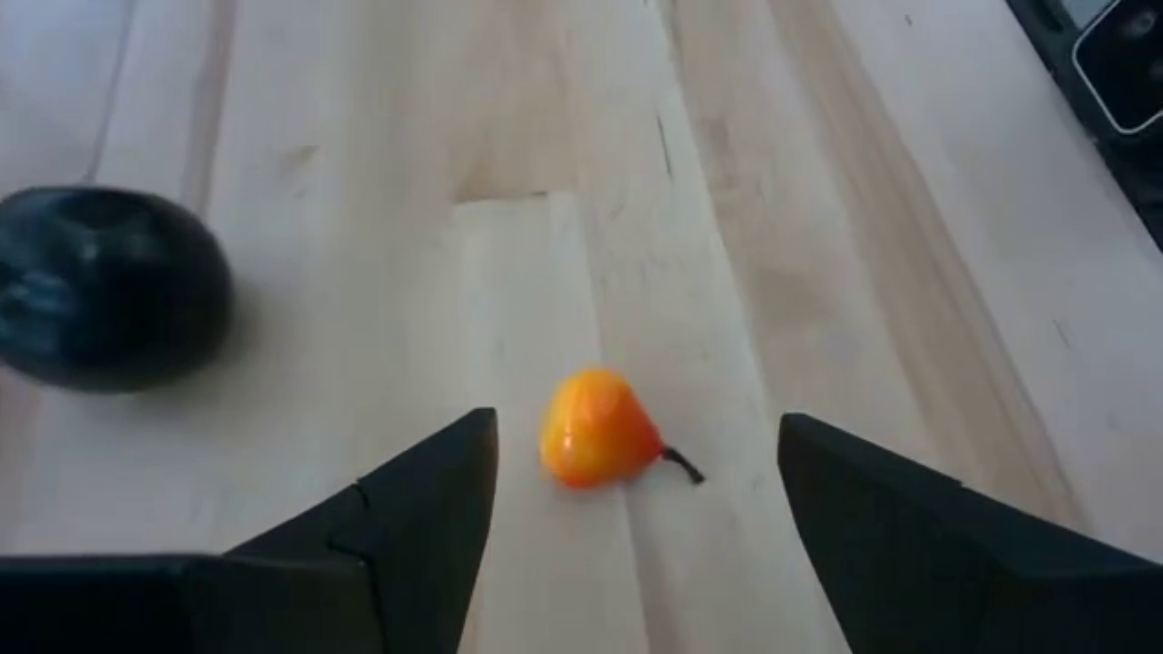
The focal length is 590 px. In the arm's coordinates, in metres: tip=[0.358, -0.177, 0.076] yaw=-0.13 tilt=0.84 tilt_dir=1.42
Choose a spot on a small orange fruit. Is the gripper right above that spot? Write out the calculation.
Small orange fruit: at (596, 433)
Going straight down, the gripper lands at: (619, 504)
Error right in the image ~ -0.007 m
Error up in the image ~ 0.013 m
Image right, in the arm's axes = (cos(yaw), sin(yaw)) = (cos(-0.13), sin(-0.13)) = (0.992, -0.130)
Image up, in the arm's axes = (-sin(yaw), cos(yaw)) = (0.130, 0.992)
Move = error right * image right + error up * image up = -0.007 * (0.992, -0.130) + 0.013 * (0.130, 0.992) = (-0.005, 0.014) m
Goal = tip + move = (0.358, -0.177) + (-0.005, 0.014) = (0.353, -0.163) m
Distance to move = sqrt((-0.005)**2 + 0.014**2) = 0.015 m
Lined up (within 0.02 m)? 0.015 < 0.02, so yes
